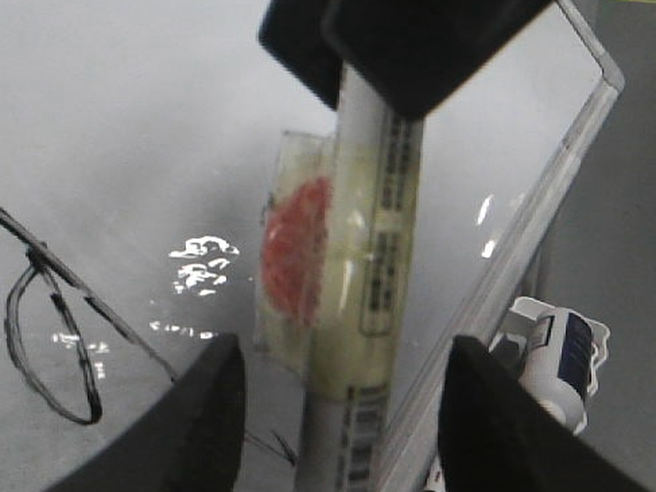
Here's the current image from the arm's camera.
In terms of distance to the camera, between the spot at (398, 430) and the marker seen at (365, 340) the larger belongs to the spot at (398, 430).
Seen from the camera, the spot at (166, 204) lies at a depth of 0.21 meters.
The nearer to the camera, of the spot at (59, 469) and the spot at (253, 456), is the spot at (59, 469).
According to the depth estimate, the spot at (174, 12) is 0.24 meters from the camera.
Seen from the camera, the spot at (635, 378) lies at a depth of 1.58 meters.
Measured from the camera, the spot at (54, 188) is 0.19 meters away.
